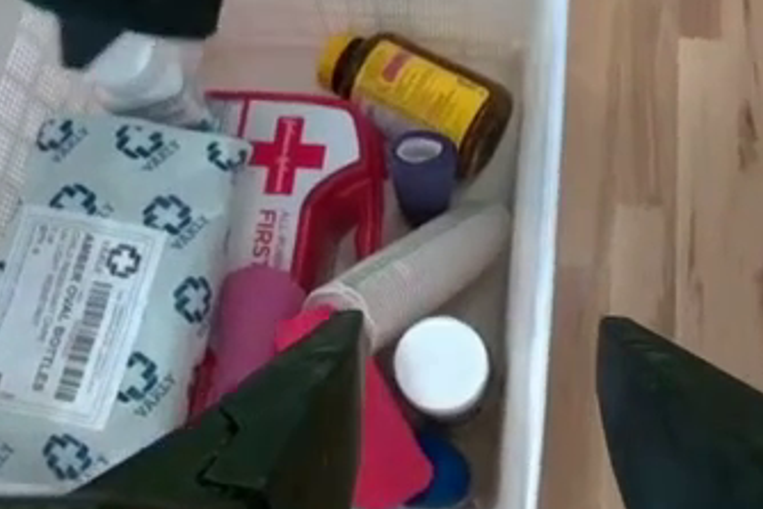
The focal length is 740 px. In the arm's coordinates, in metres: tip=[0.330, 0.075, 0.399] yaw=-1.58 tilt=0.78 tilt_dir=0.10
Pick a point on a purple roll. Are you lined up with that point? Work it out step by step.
Purple roll: at (423, 151)
Spot straight below the gripper: (511, 482)
Error right in the picture ≈ -0.047 m
Error up in the picture ≈ 0.211 m
Picture right, in the arm's axes = (cos(yaw), sin(yaw)) = (cos(-1.58), sin(-1.58)) = (-0.009, -1.000)
Picture up, in the arm's axes = (-sin(yaw), cos(yaw)) = (1.000, -0.009)
Move = error right × picture right + error up × picture up = -0.047 × (-0.009, -1.000) + 0.211 × (1.000, -0.009) = (0.211, 0.045) m
New position = tip + move = (0.330, 0.075) + (0.211, 0.045) = (0.541, 0.120) m
Distance to move = √(0.211² + 0.045²) = 0.216 m
Lined up (within 0.02 m)? 0.216 ≥ 0.02, so no
